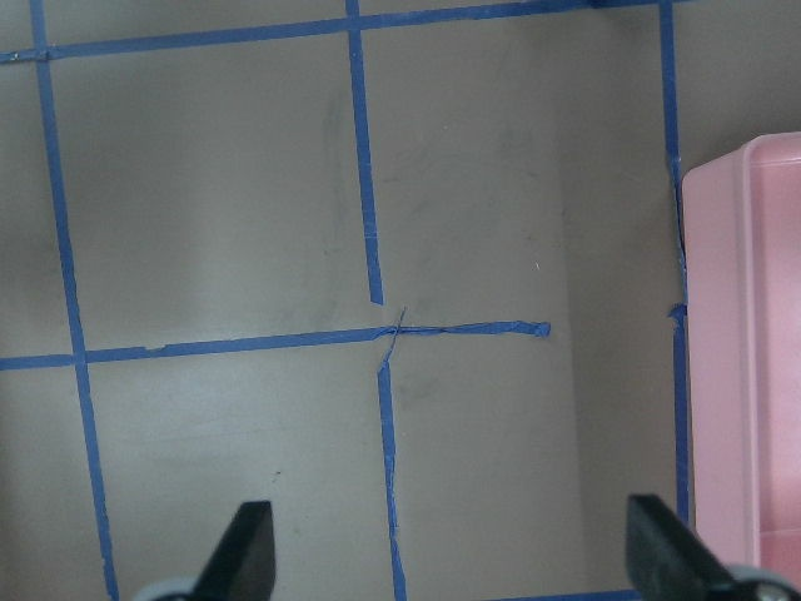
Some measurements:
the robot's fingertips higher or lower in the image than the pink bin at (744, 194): lower
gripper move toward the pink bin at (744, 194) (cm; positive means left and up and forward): -19.6, 10.5, 20.4
